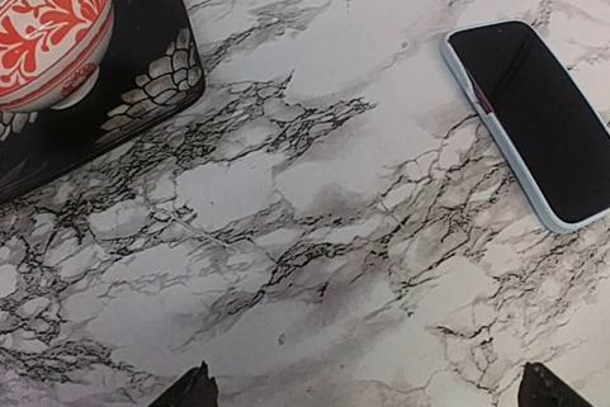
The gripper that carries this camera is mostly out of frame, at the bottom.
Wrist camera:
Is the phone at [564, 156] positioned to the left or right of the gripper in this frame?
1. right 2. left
1
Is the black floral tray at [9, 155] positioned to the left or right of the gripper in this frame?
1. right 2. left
2
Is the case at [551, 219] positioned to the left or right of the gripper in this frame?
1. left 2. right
2
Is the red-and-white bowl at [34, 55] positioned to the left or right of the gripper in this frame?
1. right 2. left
2
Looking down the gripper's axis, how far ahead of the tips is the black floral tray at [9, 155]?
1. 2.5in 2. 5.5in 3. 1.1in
2
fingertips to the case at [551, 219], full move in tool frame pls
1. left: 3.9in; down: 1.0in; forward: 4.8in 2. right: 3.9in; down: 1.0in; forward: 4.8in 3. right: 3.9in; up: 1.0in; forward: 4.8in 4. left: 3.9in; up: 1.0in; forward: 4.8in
2
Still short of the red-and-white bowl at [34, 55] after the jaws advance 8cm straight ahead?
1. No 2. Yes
2
